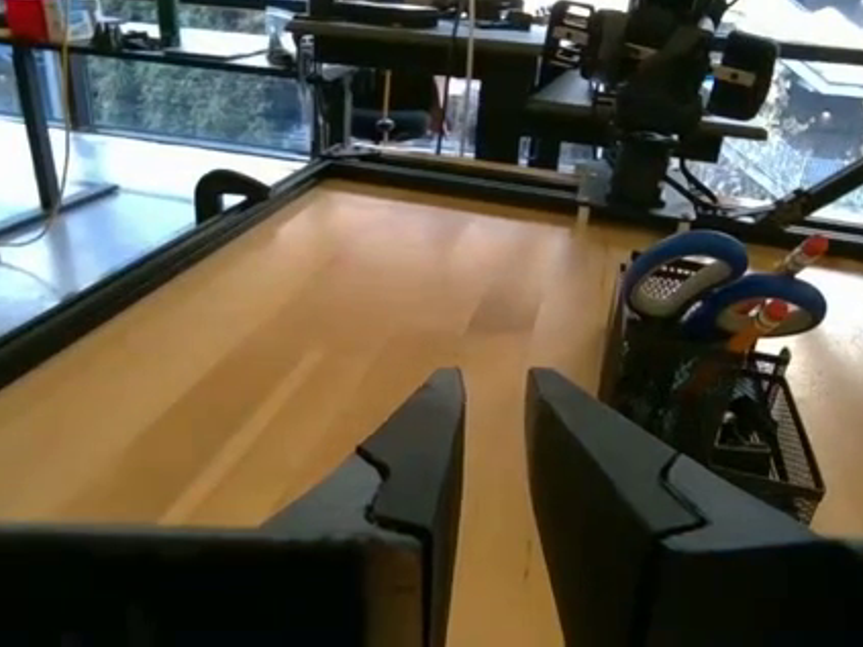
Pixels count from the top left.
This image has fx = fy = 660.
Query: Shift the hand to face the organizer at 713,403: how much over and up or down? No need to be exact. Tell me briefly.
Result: Shift 0.12 m right and 0.10 m down.
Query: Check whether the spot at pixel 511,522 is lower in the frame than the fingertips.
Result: Yes.
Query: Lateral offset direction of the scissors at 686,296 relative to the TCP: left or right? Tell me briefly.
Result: Right, no doubt.
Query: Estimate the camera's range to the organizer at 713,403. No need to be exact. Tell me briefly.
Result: Its depth is about 0.30 m.
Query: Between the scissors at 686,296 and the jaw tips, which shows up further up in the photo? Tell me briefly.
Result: In the photo, the scissors at 686,296 appears further up.
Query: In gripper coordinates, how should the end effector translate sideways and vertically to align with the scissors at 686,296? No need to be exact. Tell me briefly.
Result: You'd move 0.09 m right and 0.04 m down.
